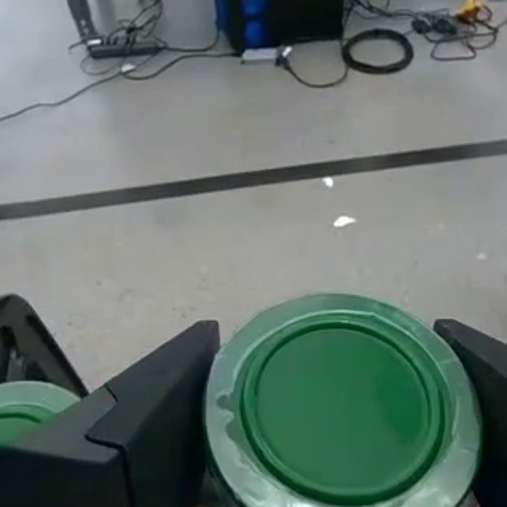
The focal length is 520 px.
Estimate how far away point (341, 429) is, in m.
0.080
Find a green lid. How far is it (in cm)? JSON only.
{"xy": [340, 388], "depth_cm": 8.4}
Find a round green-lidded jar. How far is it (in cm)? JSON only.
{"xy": [343, 421], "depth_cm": 8.0}
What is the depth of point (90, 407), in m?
0.067
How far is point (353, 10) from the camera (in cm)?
223.4
